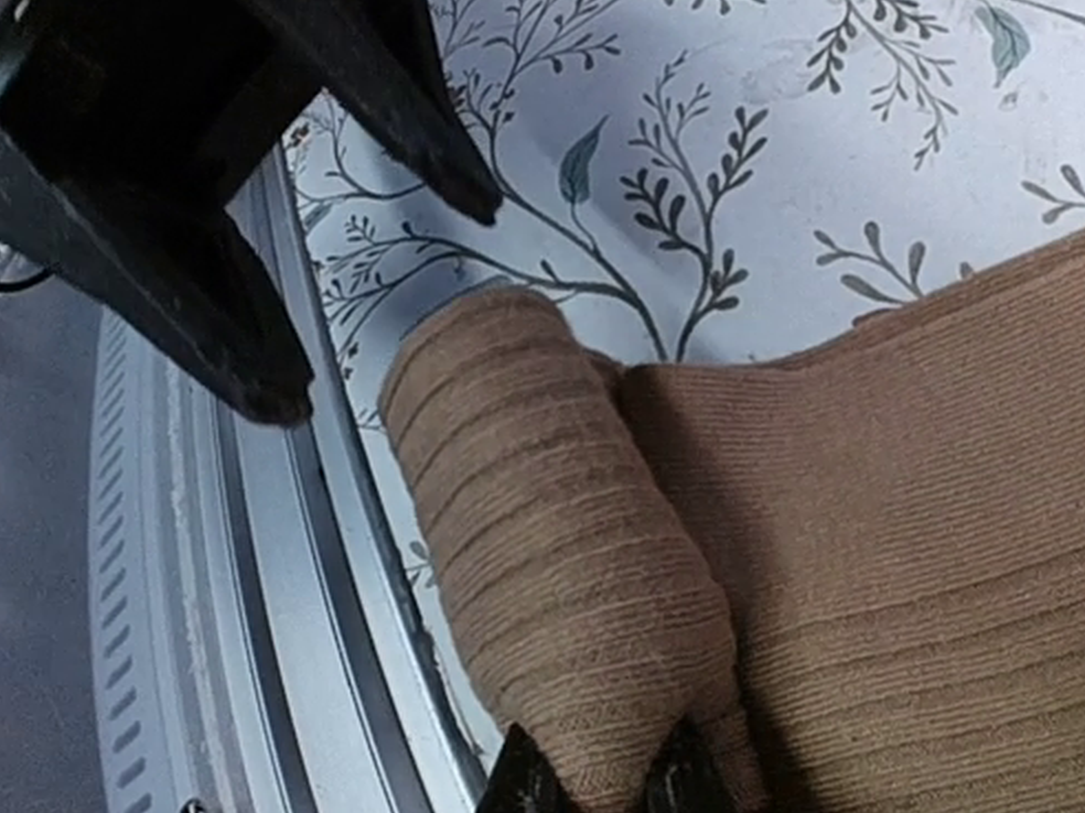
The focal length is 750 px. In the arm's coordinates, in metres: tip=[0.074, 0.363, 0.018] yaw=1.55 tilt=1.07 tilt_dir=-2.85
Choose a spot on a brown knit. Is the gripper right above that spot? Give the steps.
Brown knit: at (993, 523)
Where the gripper would land: (606, 747)
Gap right in the image ≈ 0.055 m
Gap up in the image ≈ 0.023 m
Image right, in the arm's axes = (cos(yaw), sin(yaw)) = (cos(1.55), sin(1.55)) = (0.021, 1.000)
Image up, in the arm's axes = (-sin(yaw), cos(yaw)) = (-1.000, 0.021)
Move = gap right * image right + gap up * image up = 0.055 * (0.021, 1.000) + 0.023 * (-1.000, 0.021) = (-0.022, 0.055) m
Target = tip + move = (0.074, 0.363) + (-0.022, 0.055) = (0.052, 0.418) m
Length of the move = sqrt((-0.022)^2 + 0.055^2) = 0.059 m
Lined up (within 0.02 m)? 0.059 >= 0.02, so no
